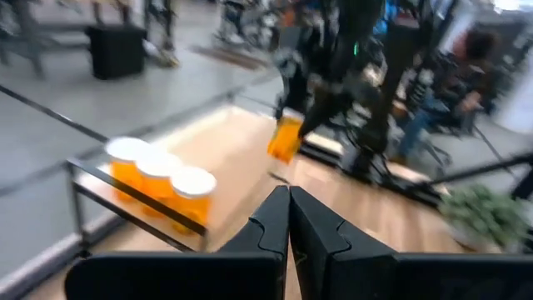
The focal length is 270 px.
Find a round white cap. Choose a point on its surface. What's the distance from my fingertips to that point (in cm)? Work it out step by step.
Where the fingertips would meet: at (293, 199), depth: about 11.0 cm
Round white cap: at (158, 165), depth: about 29.7 cm
Forward = object depth - fingertip depth = 29.7 - 11.0 = 18.7 cm
Right of the fingertips: about -13.1 cm
Down from the fingertips: about -0.4 cm
Distance = sqrt(forward^2 + right^2 + down^2) = sqrt(18.7^2 + (-13.1)^2 + (-0.4)^2) = 22.8 cm
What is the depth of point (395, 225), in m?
0.642
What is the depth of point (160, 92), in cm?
316.1
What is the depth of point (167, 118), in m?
2.648
